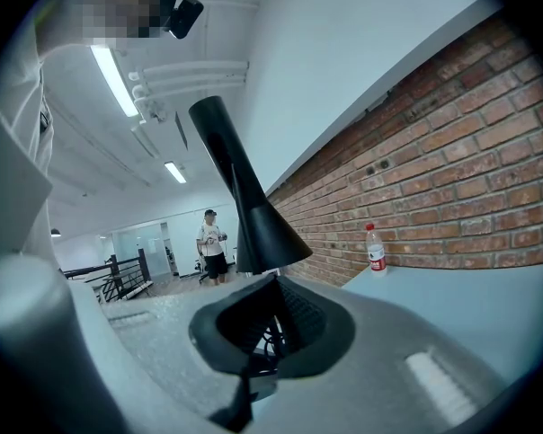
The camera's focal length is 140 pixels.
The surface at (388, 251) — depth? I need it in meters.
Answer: That's 0.484 m.
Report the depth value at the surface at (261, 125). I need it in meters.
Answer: Roughly 1.054 m from the viewpoint.
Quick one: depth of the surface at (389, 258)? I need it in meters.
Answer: I'd say 0.483 m.
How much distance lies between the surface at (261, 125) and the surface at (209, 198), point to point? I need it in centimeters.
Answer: Close to 379.1 cm.
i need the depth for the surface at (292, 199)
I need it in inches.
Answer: Maybe 46.0 in.
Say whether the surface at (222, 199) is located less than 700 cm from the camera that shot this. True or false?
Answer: true
